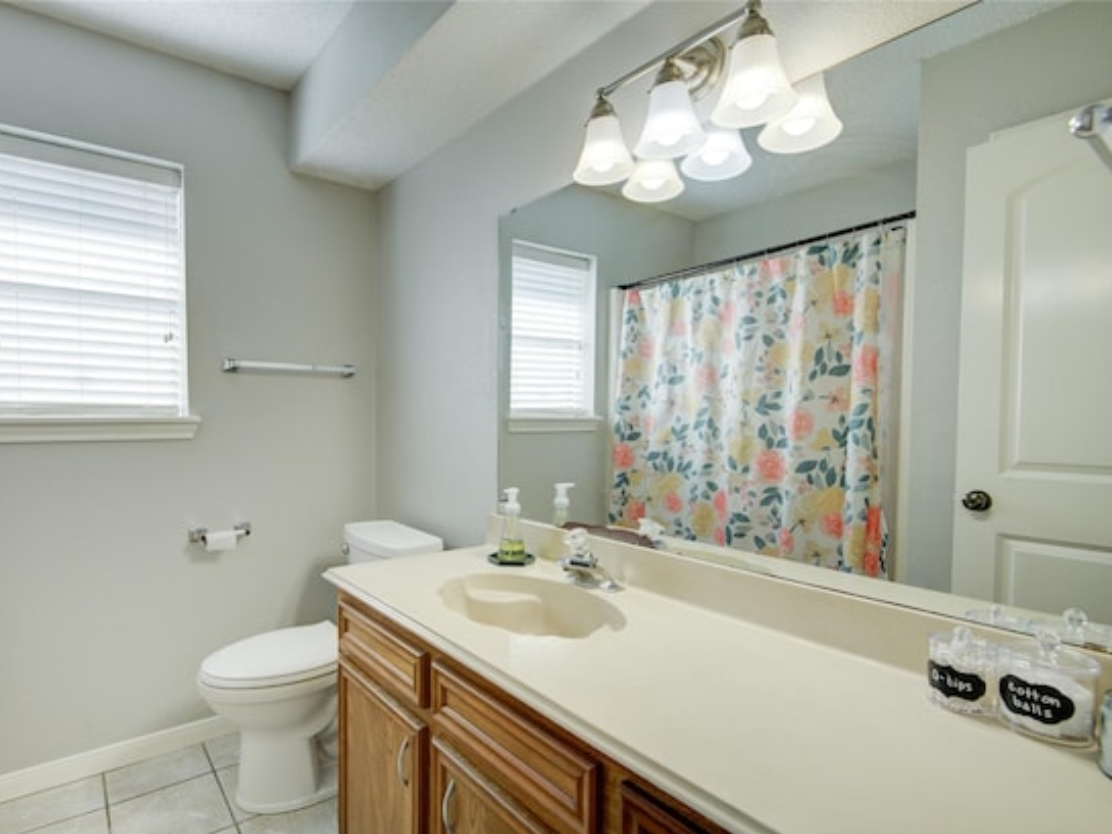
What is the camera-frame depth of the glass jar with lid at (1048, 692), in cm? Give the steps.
Edges: (1043, 639), (1043, 740)
Actual size across the view ~ 13.4 cm
Size in pixels = 740 - 639 = 101 px
Focal length ~ 580 px
Distance from the camera = focal length * actual size / size in pixels = 580 * 13.4 / 101 = 77.0 cm
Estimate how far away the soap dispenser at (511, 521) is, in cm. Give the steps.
Edges: (511, 487), (511, 564)
Actual size across the view ~ 22.3 cm
Size in pixels = 564 - 487 = 77 px
Distance from the camera = focal length * actual size / size in pixels = 580 * 22.3 / 77 = 168.0 cm
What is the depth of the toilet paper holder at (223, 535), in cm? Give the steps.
Edges: (188, 541), (251, 533)
Actual size across the view ~ 24.4 cm
Size in pixels = sqrt((251 - 188)**2 + (541 - 533)**2) = 64 px
Distance from the camera = focal length * actual size / size in pixels = 580 * 24.4 / 64 = 221.1 cm
